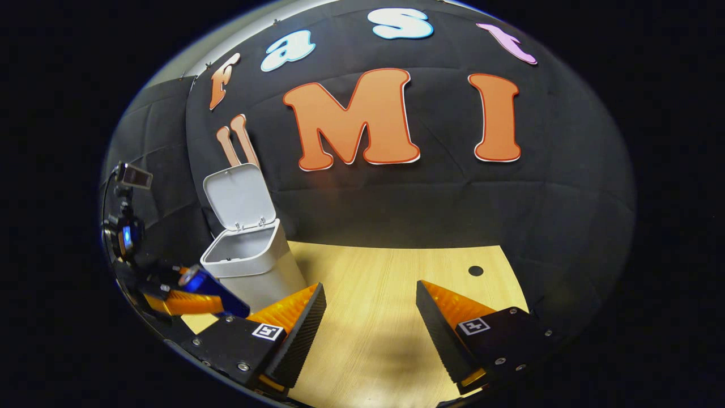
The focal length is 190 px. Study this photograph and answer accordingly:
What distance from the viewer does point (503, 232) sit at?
20.25 inches

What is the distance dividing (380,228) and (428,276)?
0.24 m

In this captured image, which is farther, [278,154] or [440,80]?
[278,154]

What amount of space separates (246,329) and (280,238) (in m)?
0.38

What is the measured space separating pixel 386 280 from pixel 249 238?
445 millimetres

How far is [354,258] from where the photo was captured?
0.66 m

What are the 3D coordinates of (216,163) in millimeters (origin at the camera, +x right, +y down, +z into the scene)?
(-659, -238, 608)

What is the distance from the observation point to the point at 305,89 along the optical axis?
0.39 metres

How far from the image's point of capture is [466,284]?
1.479 ft

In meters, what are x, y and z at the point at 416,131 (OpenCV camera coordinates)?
(0.133, -0.222, 0.410)

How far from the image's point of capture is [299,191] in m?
0.61

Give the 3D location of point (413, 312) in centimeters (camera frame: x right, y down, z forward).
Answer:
(13.1, 30.1, 39.9)

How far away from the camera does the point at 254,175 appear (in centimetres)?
39.9

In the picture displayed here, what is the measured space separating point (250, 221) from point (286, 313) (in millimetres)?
459

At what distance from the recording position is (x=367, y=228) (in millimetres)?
634

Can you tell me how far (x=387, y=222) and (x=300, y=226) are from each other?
0.35 m

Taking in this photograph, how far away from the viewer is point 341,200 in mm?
587

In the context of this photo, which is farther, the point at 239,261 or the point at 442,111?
the point at 442,111

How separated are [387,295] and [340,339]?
19.9 cm

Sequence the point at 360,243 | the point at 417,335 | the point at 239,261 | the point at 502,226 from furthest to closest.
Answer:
the point at 360,243
the point at 502,226
the point at 417,335
the point at 239,261

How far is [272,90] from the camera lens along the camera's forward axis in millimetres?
409

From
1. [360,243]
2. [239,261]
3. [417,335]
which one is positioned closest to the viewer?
[239,261]
